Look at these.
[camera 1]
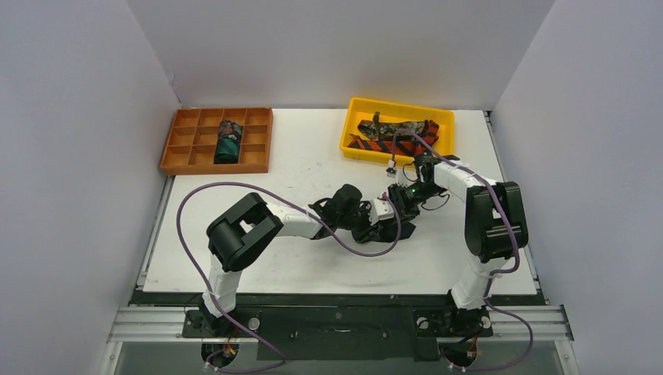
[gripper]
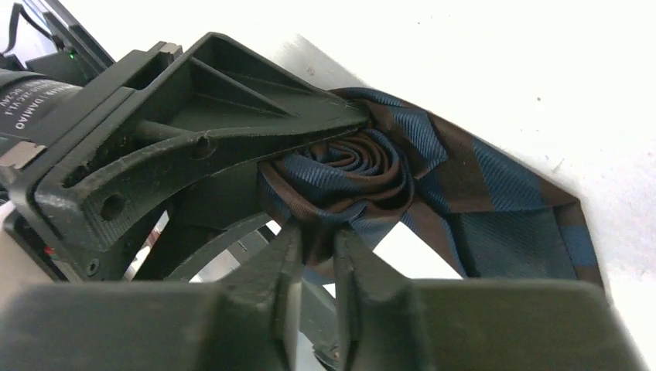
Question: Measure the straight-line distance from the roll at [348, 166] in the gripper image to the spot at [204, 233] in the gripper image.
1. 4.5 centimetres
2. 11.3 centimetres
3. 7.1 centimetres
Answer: 3. 7.1 centimetres

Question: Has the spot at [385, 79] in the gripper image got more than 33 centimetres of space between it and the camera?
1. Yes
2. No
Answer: 2. No

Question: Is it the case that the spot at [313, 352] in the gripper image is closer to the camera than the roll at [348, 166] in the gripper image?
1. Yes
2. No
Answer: 2. No

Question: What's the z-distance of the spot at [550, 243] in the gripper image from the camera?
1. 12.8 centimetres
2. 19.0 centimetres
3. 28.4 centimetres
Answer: 1. 12.8 centimetres

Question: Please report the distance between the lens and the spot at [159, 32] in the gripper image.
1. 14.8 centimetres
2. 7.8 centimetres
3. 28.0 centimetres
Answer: 3. 28.0 centimetres

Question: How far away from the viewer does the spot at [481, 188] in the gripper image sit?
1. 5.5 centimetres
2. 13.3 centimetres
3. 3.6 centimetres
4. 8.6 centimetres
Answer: 2. 13.3 centimetres

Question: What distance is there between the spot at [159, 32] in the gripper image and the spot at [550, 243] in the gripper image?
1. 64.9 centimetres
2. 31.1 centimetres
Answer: 2. 31.1 centimetres

